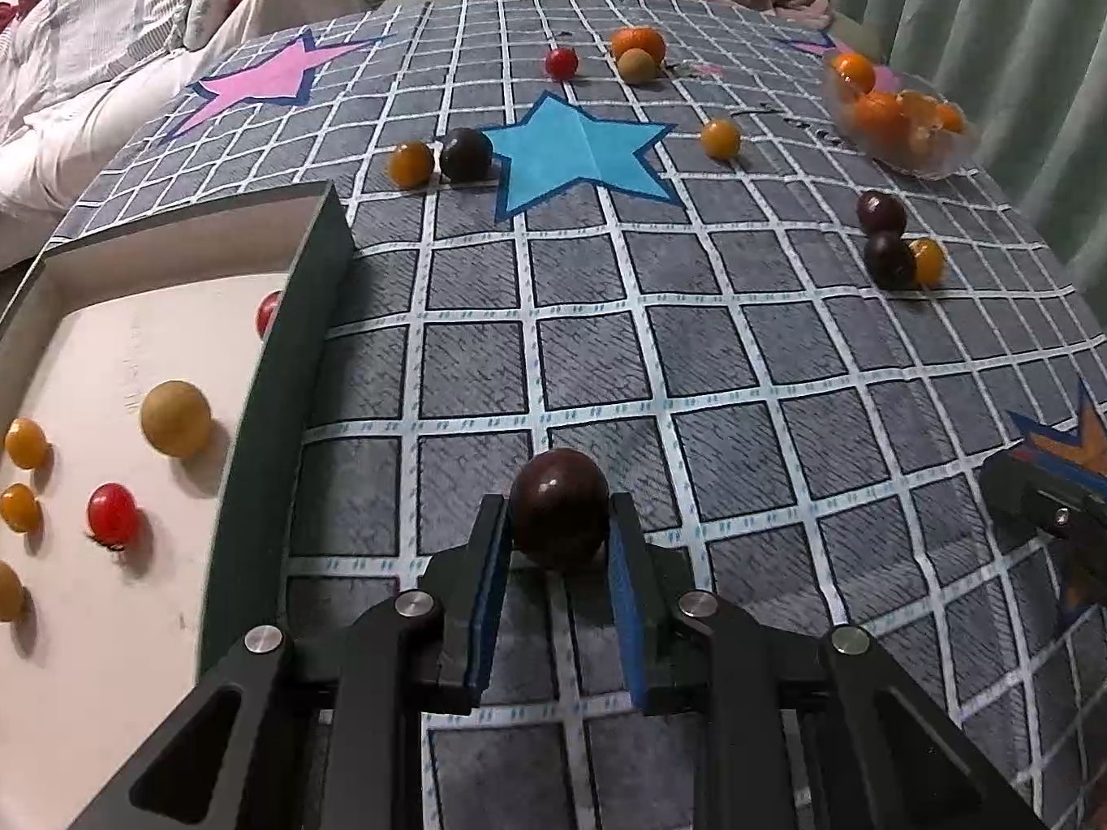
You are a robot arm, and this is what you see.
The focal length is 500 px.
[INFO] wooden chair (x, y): not in view
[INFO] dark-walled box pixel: (284, 386)
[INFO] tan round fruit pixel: (174, 419)
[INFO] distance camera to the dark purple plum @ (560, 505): 11 centimetres
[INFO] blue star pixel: (578, 151)
